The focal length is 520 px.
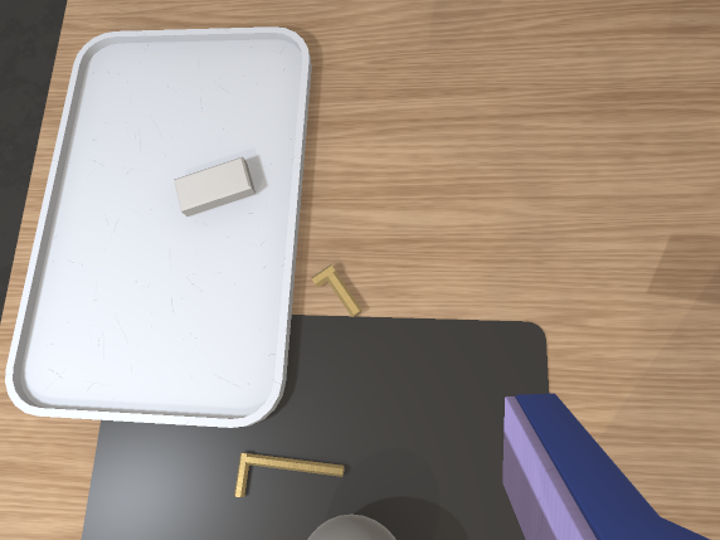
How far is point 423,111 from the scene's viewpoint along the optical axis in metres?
0.360

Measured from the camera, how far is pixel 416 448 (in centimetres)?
30.4

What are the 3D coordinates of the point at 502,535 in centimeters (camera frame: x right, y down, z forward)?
(7.8, 14.6, 28.9)

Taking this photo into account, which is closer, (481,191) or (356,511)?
(356,511)

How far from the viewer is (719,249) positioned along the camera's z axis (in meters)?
0.320

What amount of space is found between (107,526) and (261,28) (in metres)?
0.344

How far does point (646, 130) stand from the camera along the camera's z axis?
343 millimetres

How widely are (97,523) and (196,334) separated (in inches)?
4.84

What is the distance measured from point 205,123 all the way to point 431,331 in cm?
21.4

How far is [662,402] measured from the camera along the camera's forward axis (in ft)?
0.987

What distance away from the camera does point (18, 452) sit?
0.324 m

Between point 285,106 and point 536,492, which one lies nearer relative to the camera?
point 536,492

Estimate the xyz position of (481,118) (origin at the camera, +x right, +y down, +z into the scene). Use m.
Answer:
(0.083, -0.103, 0.355)

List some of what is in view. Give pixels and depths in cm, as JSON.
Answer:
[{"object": "hex key", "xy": [281, 465], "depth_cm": 30.3}, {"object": "tray", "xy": [152, 270], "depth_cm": 34.3}, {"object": "block", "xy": [214, 186], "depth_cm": 34.0}]

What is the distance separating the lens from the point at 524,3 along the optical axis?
1.232ft

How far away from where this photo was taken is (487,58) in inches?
14.43

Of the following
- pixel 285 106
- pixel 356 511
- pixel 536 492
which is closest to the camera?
pixel 536 492

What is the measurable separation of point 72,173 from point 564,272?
0.342 m
